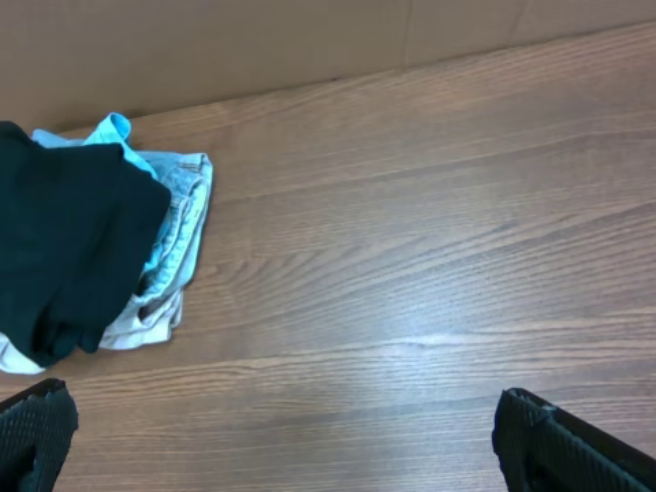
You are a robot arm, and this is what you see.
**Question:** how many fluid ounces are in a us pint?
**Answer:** 16 fluid ounces

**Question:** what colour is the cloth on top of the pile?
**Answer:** black

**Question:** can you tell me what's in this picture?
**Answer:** a small pile of clothes, with a black one over light blue and whitish ones, sits at the left of a brown wood-grain surface, with a tan panel behind it and dark gripper fingers at the bottom corners.

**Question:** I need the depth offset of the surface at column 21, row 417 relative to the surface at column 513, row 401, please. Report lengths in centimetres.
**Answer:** -2.0

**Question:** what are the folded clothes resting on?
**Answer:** a wood-grain surface

